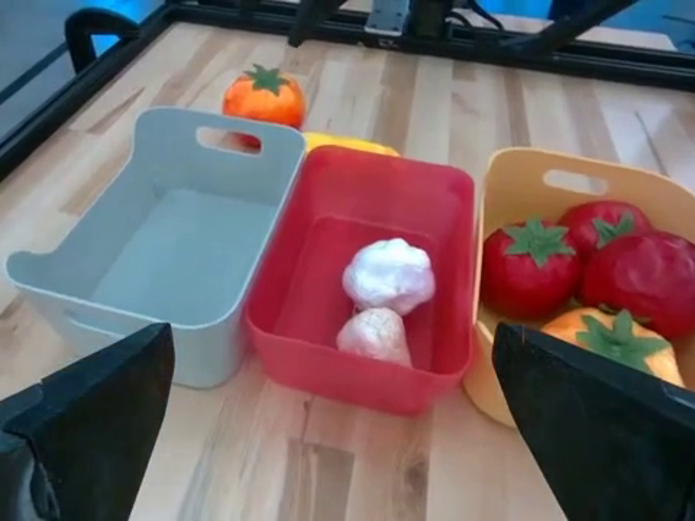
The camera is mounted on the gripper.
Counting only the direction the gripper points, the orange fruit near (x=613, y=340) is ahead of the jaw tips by 5.2 in.
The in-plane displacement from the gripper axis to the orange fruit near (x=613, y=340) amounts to 6.6 in right and 2.9 in down.
